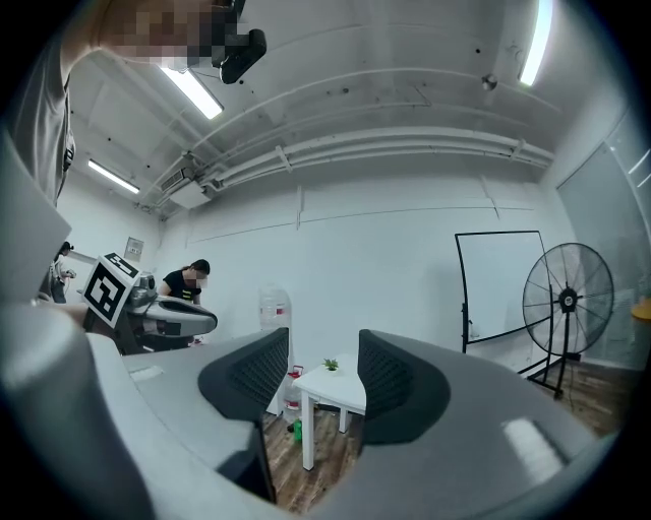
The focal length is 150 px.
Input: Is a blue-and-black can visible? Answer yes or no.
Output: no
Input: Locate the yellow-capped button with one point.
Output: not found
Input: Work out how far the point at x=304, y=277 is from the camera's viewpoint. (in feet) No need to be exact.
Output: 5 ft
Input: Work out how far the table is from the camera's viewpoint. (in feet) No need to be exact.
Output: 2 ft
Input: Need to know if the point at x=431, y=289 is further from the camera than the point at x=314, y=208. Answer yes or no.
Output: no
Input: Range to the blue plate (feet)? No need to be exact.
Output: no blue plate in this image
